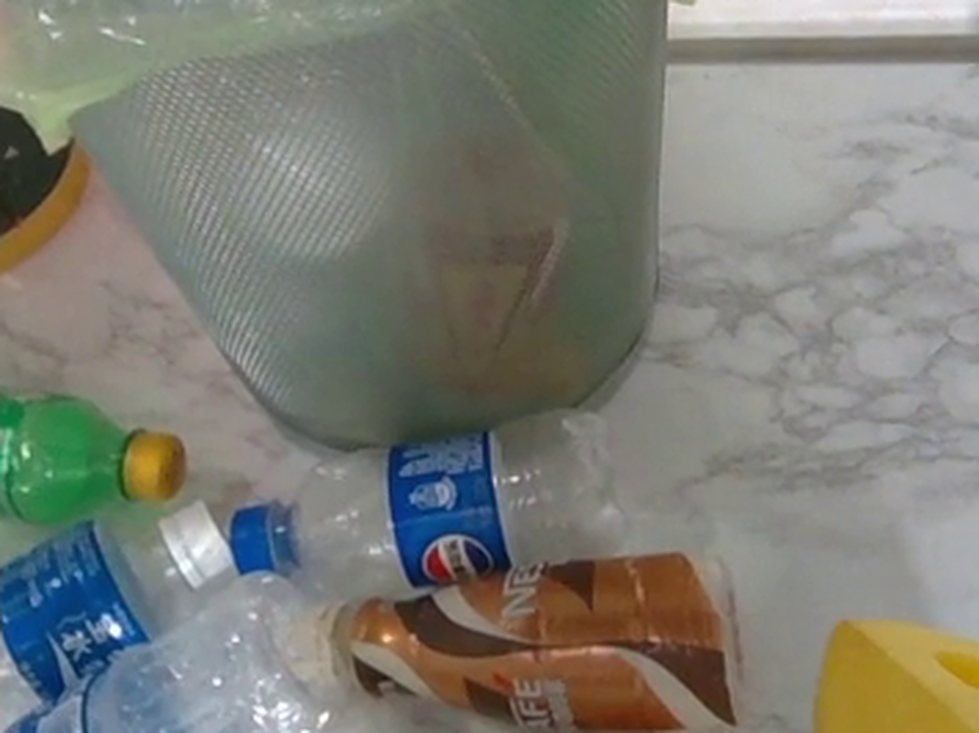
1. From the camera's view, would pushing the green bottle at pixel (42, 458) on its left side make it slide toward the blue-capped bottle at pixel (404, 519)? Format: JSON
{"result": "yes"}
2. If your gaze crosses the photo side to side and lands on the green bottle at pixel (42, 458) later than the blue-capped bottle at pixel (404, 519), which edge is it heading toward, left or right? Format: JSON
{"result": "left"}
